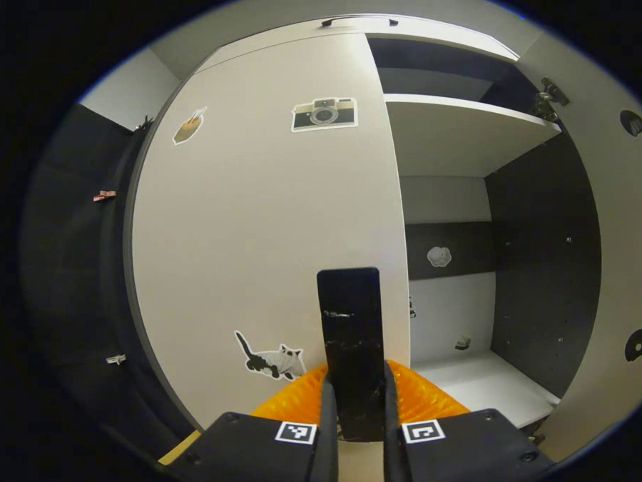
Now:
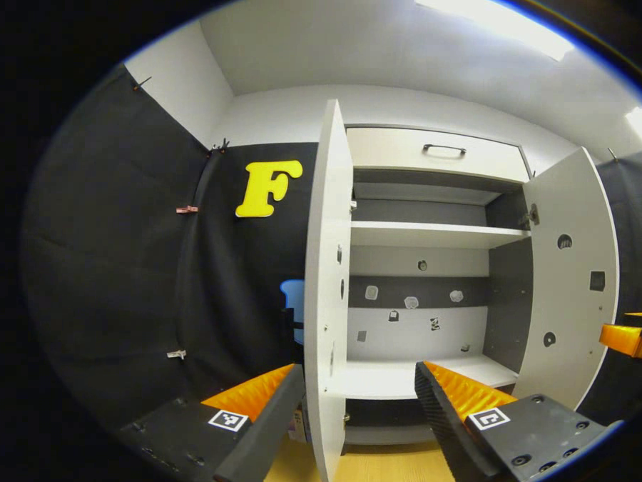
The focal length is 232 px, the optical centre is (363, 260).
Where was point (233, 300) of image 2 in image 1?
hidden
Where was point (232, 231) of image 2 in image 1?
hidden
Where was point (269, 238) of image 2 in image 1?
hidden
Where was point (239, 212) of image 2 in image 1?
hidden
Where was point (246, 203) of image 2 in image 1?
hidden
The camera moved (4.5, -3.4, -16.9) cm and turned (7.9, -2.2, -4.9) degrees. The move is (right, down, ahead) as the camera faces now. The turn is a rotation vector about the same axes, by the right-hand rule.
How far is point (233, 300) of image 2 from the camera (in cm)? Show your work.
Same point in image 1: hidden, so can't triangulate
Estimated depth ≈ 80.3 cm
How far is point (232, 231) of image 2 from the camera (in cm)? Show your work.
Same point in image 1: hidden, so can't triangulate
Estimated depth ≈ 89.5 cm
